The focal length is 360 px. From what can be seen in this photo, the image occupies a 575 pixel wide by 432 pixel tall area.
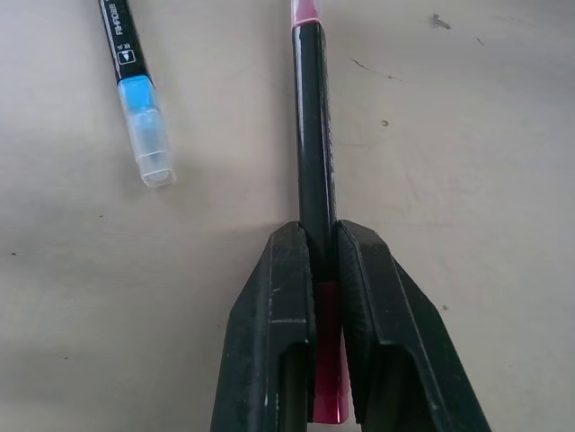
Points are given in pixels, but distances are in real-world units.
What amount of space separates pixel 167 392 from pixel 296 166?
0.220 ft

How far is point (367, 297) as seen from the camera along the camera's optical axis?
6.5 centimetres

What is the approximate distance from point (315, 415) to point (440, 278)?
0.051m

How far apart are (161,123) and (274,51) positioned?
0.140 feet

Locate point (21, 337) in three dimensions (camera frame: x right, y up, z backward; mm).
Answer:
(-65, -29, -85)

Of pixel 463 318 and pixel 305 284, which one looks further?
pixel 463 318

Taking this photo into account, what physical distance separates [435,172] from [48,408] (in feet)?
0.393

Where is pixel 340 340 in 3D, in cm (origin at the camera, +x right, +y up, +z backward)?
(1.4, -3.1, -8.9)

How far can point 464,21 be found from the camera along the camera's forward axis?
123 mm

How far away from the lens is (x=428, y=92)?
0.116 meters

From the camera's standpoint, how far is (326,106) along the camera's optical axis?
104 millimetres

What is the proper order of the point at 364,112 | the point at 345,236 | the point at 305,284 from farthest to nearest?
the point at 364,112 > the point at 345,236 > the point at 305,284

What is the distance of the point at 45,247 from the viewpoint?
3.62 inches

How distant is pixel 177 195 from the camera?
9.8 centimetres

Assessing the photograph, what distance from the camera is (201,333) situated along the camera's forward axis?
88mm

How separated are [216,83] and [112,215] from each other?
0.049m

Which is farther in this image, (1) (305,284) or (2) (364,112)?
(2) (364,112)

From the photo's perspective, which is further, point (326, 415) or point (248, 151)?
point (248, 151)

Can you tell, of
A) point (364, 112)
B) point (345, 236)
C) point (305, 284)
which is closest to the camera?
point (305, 284)

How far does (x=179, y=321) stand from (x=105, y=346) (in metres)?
0.018

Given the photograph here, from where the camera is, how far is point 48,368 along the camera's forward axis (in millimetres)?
84

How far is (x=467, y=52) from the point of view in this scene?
0.121 meters

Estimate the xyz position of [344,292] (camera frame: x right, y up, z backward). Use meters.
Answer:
(0.013, -0.017, -0.078)
